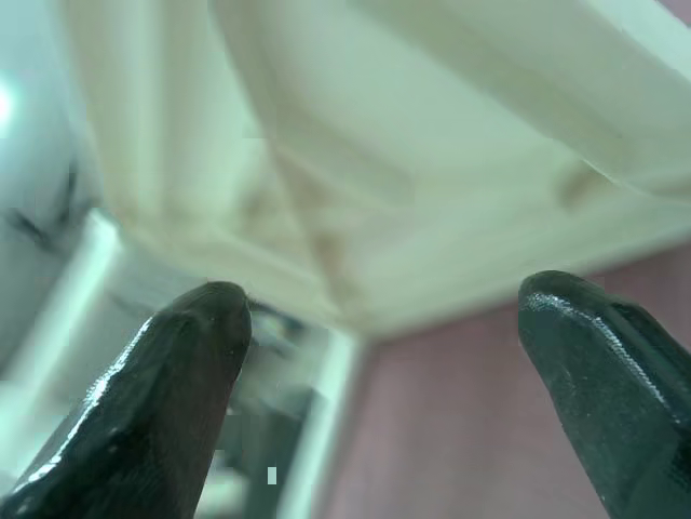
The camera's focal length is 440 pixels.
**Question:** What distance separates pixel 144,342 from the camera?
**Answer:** Around 2.7 inches.

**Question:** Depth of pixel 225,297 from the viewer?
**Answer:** Around 3.5 inches.

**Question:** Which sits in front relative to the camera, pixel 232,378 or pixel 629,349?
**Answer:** Pixel 629,349.

